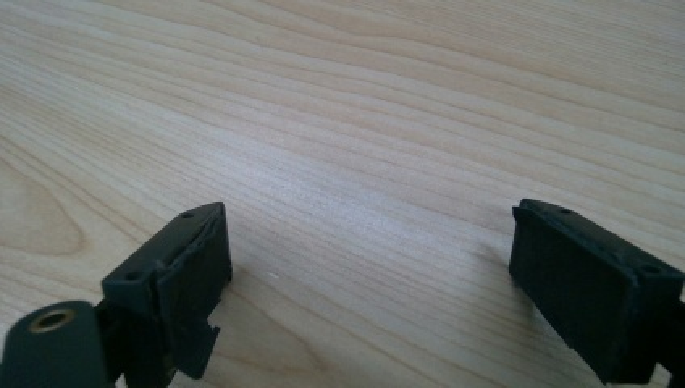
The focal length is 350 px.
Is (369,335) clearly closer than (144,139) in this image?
Yes

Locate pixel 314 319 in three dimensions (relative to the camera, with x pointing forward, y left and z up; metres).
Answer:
(0.095, 0.007, -0.034)

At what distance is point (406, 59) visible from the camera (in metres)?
0.143

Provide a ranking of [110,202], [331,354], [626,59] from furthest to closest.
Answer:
1. [626,59]
2. [110,202]
3. [331,354]

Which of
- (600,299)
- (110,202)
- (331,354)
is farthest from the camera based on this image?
(110,202)

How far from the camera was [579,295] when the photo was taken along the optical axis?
0.066 m

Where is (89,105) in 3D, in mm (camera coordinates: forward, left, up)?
(132, 95, 33)

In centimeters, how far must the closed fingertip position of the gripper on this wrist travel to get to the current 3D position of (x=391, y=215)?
0.7

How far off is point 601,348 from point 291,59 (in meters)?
0.134

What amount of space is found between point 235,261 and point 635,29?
191 millimetres

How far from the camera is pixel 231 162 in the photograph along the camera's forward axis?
0.119 meters

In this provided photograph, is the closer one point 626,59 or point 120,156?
point 120,156

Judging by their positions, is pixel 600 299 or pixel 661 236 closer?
pixel 600 299

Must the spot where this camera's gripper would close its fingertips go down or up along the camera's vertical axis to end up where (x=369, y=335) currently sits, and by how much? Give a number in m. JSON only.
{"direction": "down", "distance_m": 0.031}

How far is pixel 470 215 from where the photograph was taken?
0.360 ft

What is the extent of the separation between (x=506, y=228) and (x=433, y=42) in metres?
0.086

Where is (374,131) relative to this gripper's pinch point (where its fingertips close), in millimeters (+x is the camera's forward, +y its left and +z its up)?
(13, -3, 29)

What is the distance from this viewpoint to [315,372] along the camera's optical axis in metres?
0.089

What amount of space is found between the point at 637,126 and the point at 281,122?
12.9cm

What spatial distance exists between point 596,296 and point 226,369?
0.084m

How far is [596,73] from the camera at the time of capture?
0.140 metres

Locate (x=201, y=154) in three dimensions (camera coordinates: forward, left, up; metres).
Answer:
(0.121, 0.049, 0.014)

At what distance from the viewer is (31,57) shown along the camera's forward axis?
0.144m

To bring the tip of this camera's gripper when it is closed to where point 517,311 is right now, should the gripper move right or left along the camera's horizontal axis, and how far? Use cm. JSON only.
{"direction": "right", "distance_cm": 3.9}

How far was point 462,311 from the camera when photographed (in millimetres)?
96

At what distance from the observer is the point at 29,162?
0.119 meters

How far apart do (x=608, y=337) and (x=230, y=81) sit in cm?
13.7
